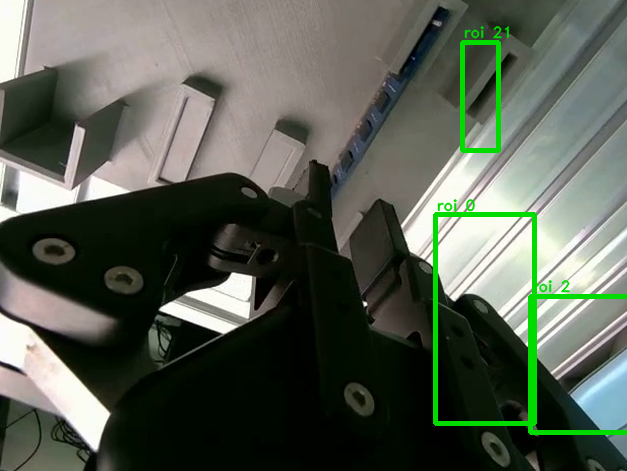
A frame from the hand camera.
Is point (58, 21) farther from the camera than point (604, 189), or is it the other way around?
Point (604, 189).
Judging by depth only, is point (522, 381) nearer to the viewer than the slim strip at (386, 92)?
yes
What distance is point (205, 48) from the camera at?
Looks like 0.185 m.
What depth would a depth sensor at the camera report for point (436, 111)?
0.199 m from the camera.
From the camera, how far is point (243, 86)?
Around 0.194 m.
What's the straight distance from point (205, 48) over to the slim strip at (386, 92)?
Estimated: 0.086 m.
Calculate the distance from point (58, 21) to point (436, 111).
approx 0.182 m
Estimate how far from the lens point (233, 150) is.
That's 0.211 m.
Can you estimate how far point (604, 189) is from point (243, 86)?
They're about 0.209 m apart.
